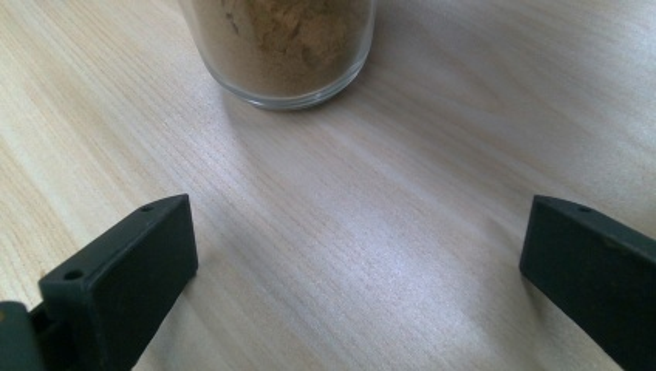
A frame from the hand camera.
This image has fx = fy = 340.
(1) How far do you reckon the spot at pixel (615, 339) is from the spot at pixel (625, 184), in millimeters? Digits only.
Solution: 95
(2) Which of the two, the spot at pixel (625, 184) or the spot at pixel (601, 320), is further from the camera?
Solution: spot at pixel (625, 184)
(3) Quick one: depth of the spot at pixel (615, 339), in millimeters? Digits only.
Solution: 63
